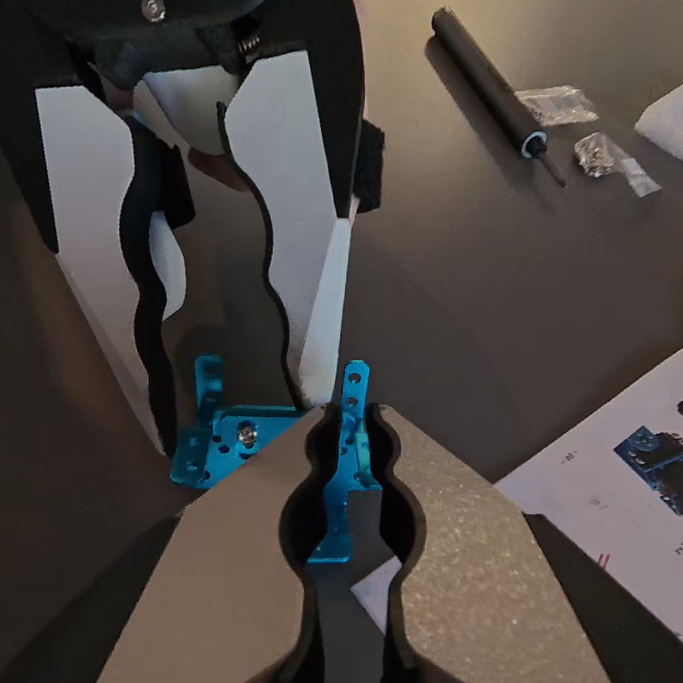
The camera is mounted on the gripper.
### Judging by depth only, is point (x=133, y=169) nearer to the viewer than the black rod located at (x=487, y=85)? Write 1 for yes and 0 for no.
1

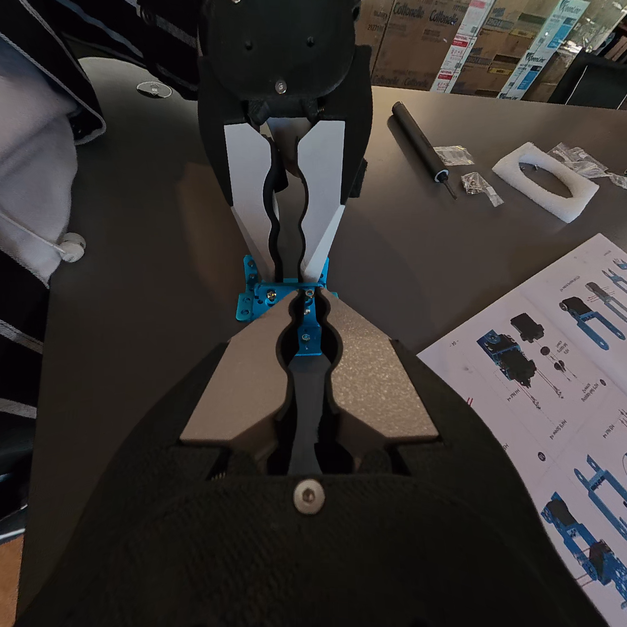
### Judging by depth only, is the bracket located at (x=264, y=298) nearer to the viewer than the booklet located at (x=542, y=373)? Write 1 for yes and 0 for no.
1

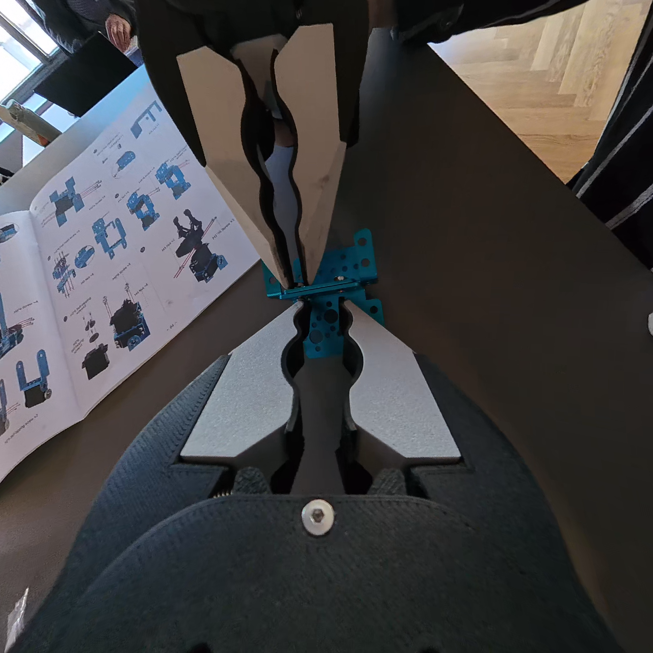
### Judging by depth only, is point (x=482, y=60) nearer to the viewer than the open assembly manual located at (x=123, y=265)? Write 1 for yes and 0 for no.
0

